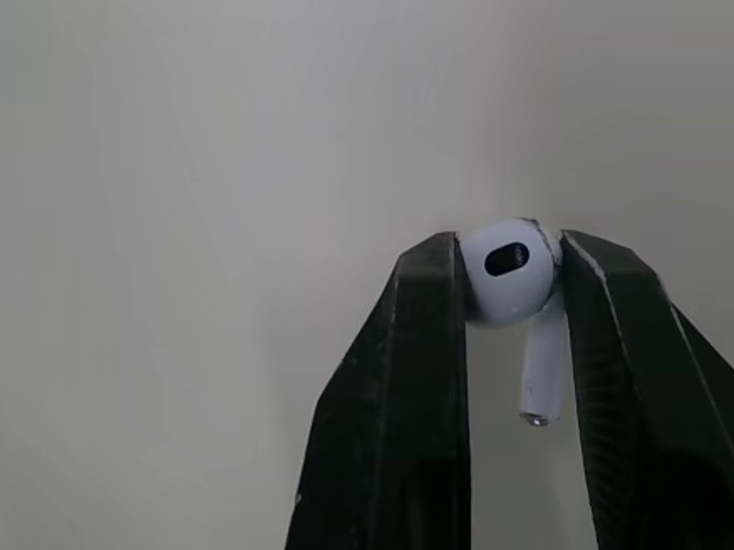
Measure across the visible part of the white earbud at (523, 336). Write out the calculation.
Actual size ~ 3.1 cm
Edge pixels: (506, 222), (537, 424)
Apparent size = sqrt((537 - 506)**2 + (424 - 222)**2) = 204 px
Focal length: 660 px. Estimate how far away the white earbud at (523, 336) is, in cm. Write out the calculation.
Depth = focal length * actual size / apparent size = 660 * 3.1 / 204 = 10.0 cm
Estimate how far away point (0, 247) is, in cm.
10.8
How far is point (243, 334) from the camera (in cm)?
10.4
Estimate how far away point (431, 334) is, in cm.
7.1
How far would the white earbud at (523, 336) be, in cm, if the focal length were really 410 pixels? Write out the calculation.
Depth = focal length * actual size / apparent size = 410 * 3.1 / 204 = 6.2 cm
